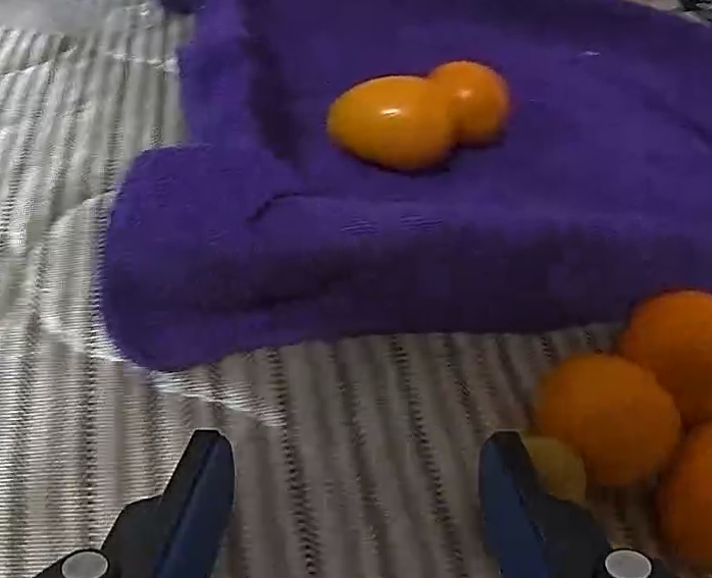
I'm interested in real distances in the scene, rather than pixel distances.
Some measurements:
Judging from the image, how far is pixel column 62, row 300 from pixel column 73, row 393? 3.0 cm
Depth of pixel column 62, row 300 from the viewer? 15.5 cm
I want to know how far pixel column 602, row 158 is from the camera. 24.3 cm
